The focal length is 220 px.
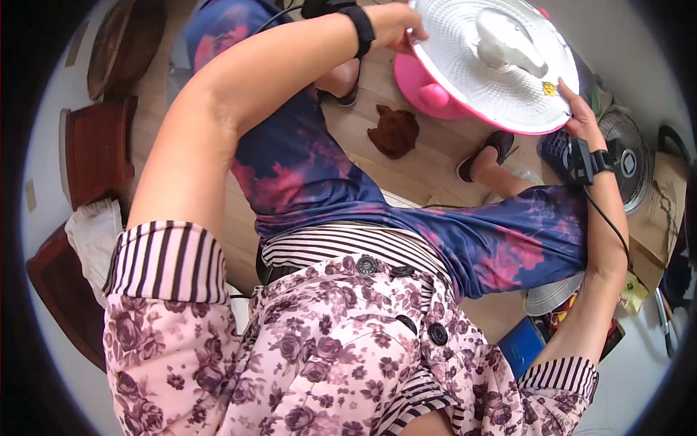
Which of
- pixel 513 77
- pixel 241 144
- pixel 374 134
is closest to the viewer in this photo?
pixel 241 144

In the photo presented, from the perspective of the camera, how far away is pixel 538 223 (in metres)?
0.29

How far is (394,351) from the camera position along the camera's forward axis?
0.414ft

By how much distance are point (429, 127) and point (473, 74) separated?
301mm

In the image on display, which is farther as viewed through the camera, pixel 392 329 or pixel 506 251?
pixel 506 251

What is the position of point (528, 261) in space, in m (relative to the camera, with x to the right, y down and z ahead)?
(0.270, 0.073, 0.287)

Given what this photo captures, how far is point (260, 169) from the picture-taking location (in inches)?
9.87

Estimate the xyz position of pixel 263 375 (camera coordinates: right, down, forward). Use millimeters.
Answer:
(-52, 84, 87)

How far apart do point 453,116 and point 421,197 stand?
0.28 metres

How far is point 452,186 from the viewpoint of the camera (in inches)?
26.37

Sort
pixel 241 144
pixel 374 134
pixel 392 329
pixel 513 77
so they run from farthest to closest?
1. pixel 374 134
2. pixel 513 77
3. pixel 241 144
4. pixel 392 329

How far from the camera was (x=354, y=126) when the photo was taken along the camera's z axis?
0.62 metres

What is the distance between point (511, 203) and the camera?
38.3 centimetres

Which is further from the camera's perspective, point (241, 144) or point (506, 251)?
point (506, 251)

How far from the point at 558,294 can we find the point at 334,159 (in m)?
0.91

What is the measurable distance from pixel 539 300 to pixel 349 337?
84.2cm

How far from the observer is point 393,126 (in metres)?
0.56

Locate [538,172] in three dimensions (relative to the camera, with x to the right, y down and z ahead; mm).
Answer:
(635, -159, 616)

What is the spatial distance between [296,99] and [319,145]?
0.245 feet

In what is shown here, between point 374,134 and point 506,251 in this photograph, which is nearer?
point 506,251

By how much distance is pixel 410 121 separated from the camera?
568mm

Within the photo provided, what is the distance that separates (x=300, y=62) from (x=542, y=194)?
1.415 feet

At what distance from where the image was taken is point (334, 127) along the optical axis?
60.7 cm
